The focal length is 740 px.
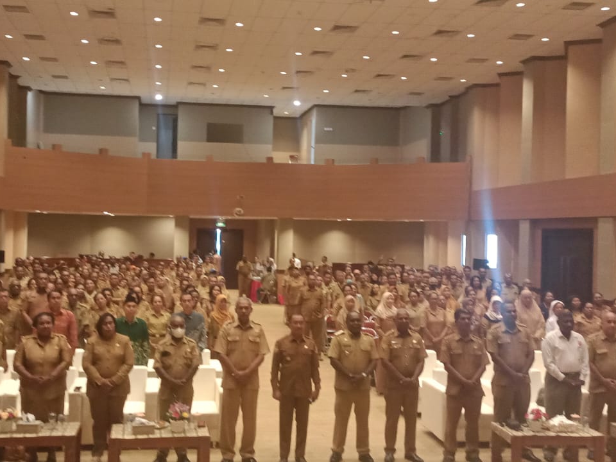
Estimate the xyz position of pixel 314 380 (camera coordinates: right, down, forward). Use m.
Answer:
(0.06, 1.47, 7.31)

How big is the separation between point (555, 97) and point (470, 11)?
5.20 metres

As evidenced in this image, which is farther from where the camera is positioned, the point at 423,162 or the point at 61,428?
the point at 423,162

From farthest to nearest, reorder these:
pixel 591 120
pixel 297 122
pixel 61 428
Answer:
pixel 297 122, pixel 591 120, pixel 61 428

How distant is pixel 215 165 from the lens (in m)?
25.0

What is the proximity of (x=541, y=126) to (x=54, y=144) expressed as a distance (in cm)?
1461

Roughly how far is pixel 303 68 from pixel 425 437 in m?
14.5

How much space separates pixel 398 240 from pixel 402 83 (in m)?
7.73

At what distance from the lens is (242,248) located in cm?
2990

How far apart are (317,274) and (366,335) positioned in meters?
9.14

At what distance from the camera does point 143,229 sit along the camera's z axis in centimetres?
2821

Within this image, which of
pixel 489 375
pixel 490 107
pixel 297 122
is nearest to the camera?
pixel 489 375

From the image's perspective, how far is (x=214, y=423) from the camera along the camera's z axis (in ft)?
26.2

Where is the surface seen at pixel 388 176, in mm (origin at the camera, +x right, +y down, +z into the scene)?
(2693, -1828, 25105)

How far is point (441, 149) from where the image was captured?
27091mm

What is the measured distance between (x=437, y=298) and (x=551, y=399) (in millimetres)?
4219

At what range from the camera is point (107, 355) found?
22.8 feet

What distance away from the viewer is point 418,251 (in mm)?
29518

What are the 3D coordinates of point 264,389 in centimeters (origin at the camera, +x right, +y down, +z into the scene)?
(-67, 243, 1132)

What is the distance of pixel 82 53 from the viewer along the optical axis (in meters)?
19.8

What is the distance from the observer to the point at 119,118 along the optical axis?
26.7 meters

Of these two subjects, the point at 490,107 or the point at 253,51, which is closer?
the point at 253,51

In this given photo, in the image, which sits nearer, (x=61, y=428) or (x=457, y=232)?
(x=61, y=428)
